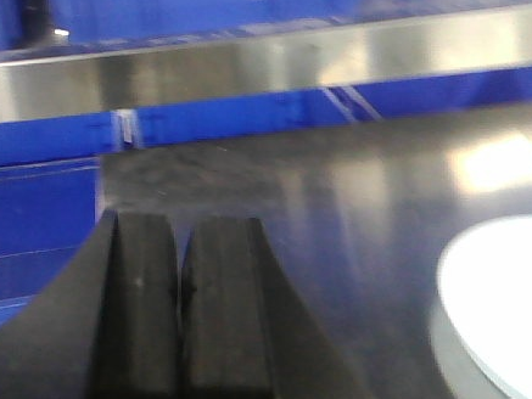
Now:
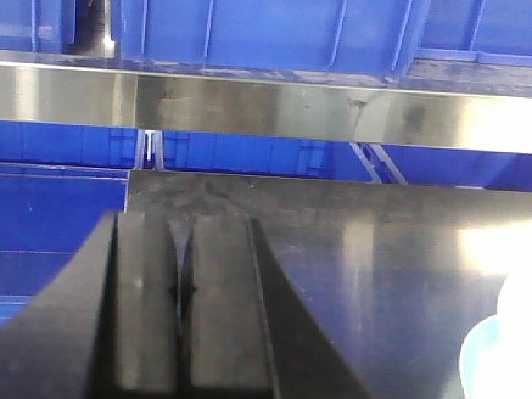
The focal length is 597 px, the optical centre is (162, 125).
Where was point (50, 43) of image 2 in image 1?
out of view
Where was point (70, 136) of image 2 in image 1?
[46, 132]
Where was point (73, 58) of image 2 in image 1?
[21, 53]
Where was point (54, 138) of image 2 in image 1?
[31, 136]
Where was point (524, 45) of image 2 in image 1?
out of view
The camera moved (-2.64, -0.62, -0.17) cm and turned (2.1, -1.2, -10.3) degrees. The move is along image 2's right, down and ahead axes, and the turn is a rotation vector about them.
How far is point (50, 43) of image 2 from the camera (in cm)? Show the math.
In image 1: out of view, so can't triangulate
Depth ≈ 60.5 cm
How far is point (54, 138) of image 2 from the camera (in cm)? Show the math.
In image 1: (31, 136)
Lens distortion: small
Without the rotation = (31, 136) rotated by (-2.1, 1.2, 10.3) degrees = (42, 135)
Shift in x = 42 - 54 = -12 px
Pixels from centre = 42 - 162 = -120 px
Depth = (focal length × move right - pixels from centre × move ahead) / shift = (597 × (-2.64) - (-120) × (-0.17)) / (-12) = (-1576.08 - 20.4) / (-12) = -1596.48 / (-12) = 133.0 cm
